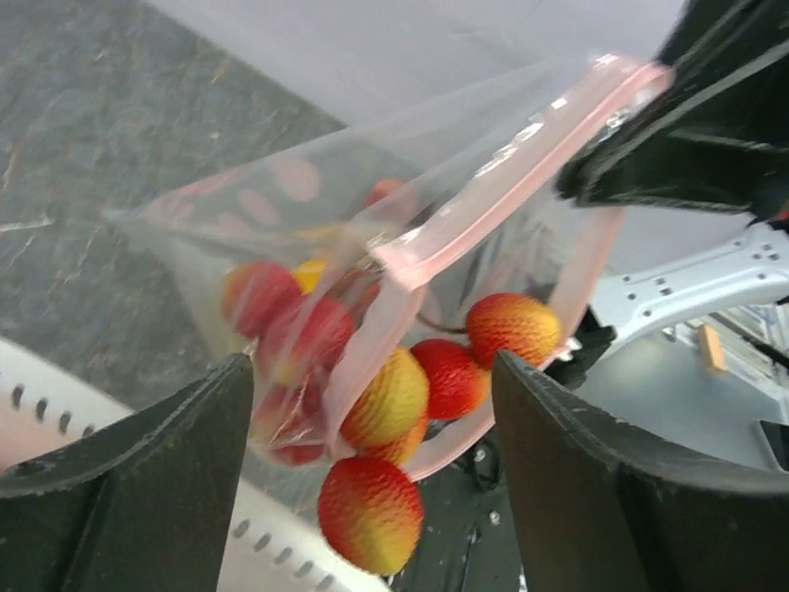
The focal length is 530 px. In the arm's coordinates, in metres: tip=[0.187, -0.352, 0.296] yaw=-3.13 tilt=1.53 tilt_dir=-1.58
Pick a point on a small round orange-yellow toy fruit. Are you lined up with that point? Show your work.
Small round orange-yellow toy fruit: pixel (388, 410)
Where the gripper would land, going straight down: (356, 381)
Gap right in the picture ≈ 0.018 m
Gap up in the picture ≈ 0.002 m
Picture right, in the arm's axes = (cos(yaw), sin(yaw)) = (cos(-3.13), sin(-3.13)) = (-1.000, -0.012)
Picture up, in the arm's axes = (-sin(yaw), cos(yaw)) = (0.012, -1.000)
Move = gap right · picture right + gap up · picture up = 0.018 · (-1.000, -0.012) + 0.002 · (0.012, -1.000) = (-0.018, -0.002) m
Target = tip + move = (0.187, -0.352) + (-0.018, -0.002) = (0.169, -0.354) m
Distance to move = √((-0.018)² + (-0.002)²) = 0.018 m
Lined up (within 0.02 m)? 0.018 < 0.02, so yes
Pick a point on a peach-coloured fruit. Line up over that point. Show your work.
Peach-coloured fruit: pixel (370, 505)
Where the gripper would land, going straight down: (356, 381)
Gap right in the picture ≈ 0.017 m
Gap up in the picture ≈ -0.025 m
Picture right, in the arm's axes = (cos(yaw), sin(yaw)) = (cos(-3.13), sin(-3.13)) = (-1.000, -0.012)
Picture up, in the arm's axes = (-sin(yaw), cos(yaw)) = (0.012, -1.000)
Move = gap right · picture right + gap up · picture up = 0.017 · (-1.000, -0.012) + (-0.025) · (0.012, -1.000) = (-0.017, 0.025) m
Target = tip + move = (0.187, -0.352) + (-0.017, 0.025) = (0.170, -0.327) m
Distance to move = √((-0.017)² + 0.025²) = 0.030 m
Lined up before moving (within 0.02 m)? 0.030 ≥ 0.02, so no
